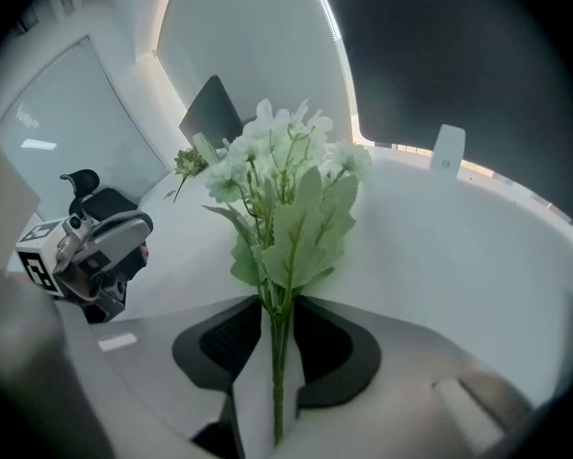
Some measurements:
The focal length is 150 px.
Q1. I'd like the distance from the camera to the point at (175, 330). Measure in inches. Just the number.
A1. 4.5

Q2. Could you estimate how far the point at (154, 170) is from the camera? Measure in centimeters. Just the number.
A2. 92.2

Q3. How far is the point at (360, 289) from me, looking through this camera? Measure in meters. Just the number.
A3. 0.095

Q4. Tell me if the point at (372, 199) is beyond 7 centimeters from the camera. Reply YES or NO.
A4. YES

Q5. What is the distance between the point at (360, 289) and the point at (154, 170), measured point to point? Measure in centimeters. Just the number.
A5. 152.7

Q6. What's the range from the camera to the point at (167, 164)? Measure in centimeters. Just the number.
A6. 96.2

